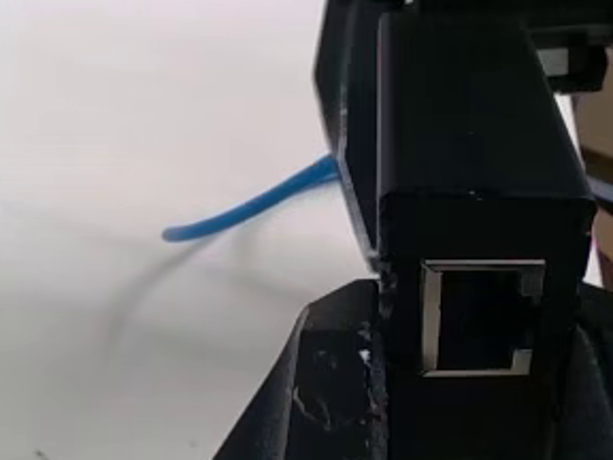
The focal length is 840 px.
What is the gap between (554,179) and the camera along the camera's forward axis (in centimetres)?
8.0

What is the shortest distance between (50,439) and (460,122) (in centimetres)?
21.9

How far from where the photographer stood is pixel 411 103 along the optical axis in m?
0.097

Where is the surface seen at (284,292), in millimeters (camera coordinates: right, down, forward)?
(-9, 26, 348)

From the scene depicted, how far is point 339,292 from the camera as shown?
93 millimetres

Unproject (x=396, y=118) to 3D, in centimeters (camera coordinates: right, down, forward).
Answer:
(1.0, -1.2, 9.4)

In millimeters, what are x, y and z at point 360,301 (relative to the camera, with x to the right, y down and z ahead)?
(6, 8, 90)

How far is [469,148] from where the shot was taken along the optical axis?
0.285 feet

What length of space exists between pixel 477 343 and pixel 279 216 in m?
0.308

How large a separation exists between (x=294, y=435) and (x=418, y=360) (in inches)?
0.83

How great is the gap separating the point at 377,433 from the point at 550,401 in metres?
0.026

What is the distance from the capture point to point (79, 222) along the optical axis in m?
0.360

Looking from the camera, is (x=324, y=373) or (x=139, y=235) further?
(x=139, y=235)

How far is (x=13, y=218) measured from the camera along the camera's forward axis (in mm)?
355

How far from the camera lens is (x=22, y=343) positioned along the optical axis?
11.87 inches

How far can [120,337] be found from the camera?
0.313m

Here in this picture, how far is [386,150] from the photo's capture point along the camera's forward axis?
3.47 inches

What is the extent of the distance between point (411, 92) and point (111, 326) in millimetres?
239

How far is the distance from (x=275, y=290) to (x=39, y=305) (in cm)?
9.1
